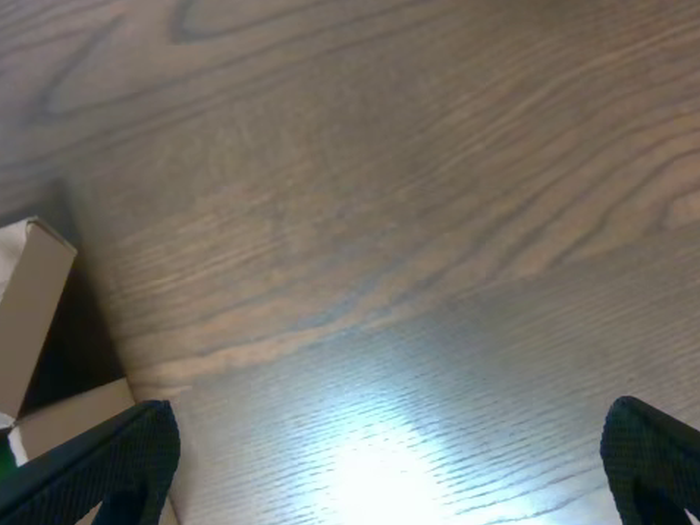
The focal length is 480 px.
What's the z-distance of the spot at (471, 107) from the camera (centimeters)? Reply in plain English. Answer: Roughly 32.2 centimetres.
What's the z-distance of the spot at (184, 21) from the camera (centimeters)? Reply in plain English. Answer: Roughly 36.3 centimetres.
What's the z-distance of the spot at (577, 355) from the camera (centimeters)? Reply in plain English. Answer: Roughly 31.7 centimetres.
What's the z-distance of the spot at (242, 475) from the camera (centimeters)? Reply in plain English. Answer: Roughly 37.6 centimetres.
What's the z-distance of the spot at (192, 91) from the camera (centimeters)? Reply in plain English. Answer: Roughly 36.5 centimetres.
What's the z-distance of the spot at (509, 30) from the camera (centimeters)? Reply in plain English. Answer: Roughly 31.4 centimetres.
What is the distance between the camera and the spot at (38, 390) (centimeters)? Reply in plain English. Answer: The depth is 40.9 centimetres.
